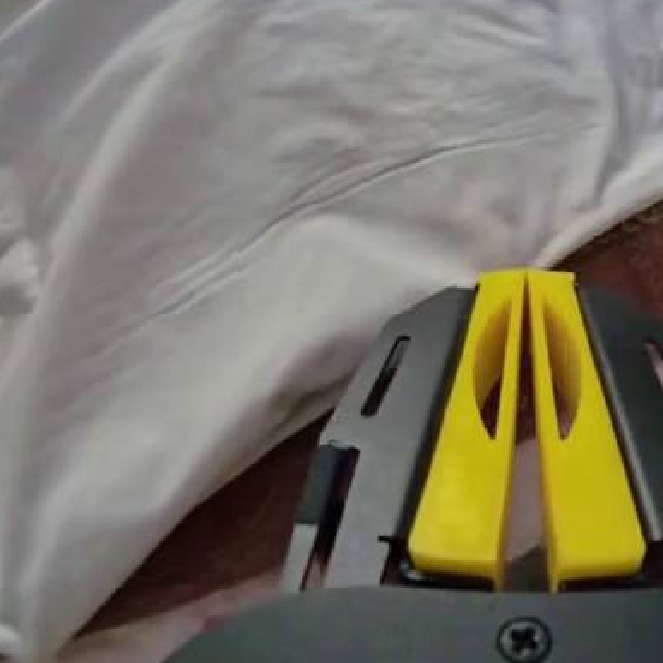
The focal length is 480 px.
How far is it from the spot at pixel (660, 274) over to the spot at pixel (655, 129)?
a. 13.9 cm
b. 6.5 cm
a. 13.9 cm

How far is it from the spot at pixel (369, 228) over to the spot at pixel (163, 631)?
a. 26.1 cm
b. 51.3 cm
a. 26.1 cm

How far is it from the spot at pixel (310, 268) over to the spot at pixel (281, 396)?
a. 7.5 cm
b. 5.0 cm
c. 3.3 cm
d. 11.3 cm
a. 7.5 cm

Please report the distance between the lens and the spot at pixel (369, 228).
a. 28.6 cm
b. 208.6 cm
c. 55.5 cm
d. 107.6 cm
a. 28.6 cm

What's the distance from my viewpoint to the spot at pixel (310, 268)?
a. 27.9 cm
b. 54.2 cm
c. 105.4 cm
a. 27.9 cm

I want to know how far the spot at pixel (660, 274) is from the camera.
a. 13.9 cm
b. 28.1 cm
b. 28.1 cm

